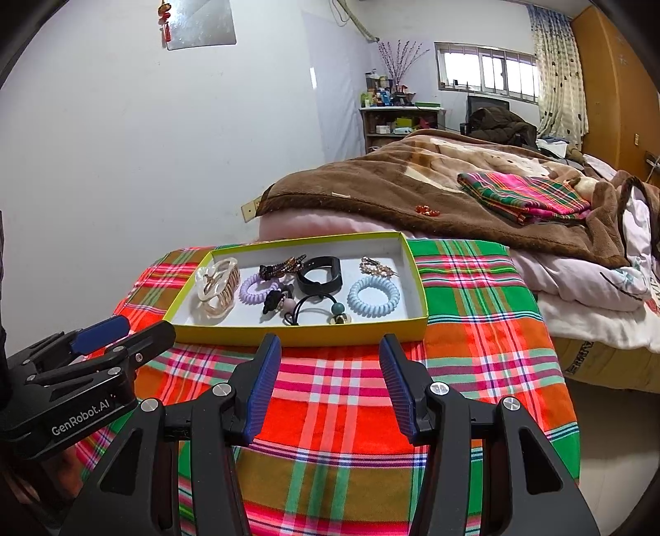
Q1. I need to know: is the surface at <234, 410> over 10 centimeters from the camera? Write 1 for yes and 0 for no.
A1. 0

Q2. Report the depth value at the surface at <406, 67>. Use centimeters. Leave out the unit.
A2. 172.8

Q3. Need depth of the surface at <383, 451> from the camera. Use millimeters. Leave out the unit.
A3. 146

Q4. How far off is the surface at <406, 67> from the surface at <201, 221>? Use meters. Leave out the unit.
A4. 2.306

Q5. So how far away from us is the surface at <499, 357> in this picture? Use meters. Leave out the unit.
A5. 0.184

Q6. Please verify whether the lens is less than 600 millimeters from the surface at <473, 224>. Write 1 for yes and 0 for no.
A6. 1

